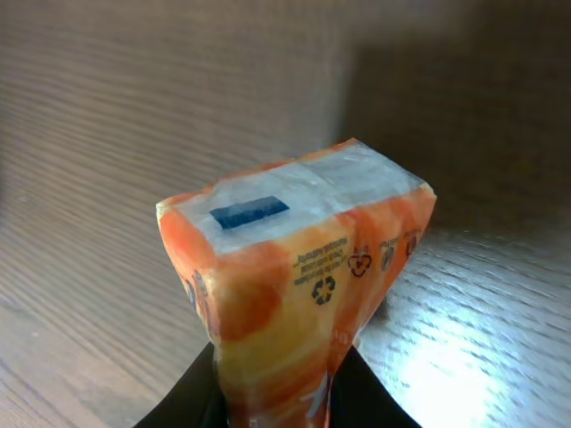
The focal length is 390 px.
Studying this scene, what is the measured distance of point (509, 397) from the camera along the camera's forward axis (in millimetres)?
109

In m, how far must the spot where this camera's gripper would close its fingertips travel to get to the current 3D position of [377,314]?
0.041

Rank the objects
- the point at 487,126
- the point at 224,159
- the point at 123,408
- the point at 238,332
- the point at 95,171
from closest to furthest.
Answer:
the point at 238,332
the point at 487,126
the point at 224,159
the point at 95,171
the point at 123,408

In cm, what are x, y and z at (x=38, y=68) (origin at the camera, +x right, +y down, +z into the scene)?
(-10.6, -6.2, 16.1)

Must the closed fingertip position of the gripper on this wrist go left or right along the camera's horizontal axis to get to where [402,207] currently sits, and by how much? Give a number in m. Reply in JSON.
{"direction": "right", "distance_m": 0.026}

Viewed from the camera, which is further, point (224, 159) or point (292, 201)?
point (224, 159)

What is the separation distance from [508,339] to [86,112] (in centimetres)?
16.8

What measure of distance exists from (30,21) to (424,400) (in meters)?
0.206

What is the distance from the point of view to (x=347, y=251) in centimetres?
6.7

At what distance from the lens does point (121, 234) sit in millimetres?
165

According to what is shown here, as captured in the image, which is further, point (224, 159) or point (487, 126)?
point (224, 159)

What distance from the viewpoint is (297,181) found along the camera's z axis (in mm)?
80

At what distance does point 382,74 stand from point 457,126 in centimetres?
2.3

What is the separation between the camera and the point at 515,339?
4.10 inches

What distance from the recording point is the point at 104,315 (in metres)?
0.189

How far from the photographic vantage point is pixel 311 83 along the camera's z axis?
110mm

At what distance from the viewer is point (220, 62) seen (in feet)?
0.397

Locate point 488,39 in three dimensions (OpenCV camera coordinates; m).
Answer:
(0.046, -0.040, 0.089)

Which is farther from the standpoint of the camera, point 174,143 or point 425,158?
point 174,143

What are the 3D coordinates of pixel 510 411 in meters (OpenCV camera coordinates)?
(0.064, 0.056, 0.110)

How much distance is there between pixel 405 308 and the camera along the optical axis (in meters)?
0.116

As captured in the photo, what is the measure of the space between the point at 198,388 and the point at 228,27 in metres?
0.100

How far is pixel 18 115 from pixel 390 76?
171mm

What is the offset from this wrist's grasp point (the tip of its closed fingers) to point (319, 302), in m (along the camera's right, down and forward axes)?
(0.010, -0.019, -0.029)

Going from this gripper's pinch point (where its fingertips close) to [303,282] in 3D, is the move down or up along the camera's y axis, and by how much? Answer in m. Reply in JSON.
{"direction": "up", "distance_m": 0.023}

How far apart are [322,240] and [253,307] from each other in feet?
0.051

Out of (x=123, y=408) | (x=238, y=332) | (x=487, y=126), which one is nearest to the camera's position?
(x=238, y=332)
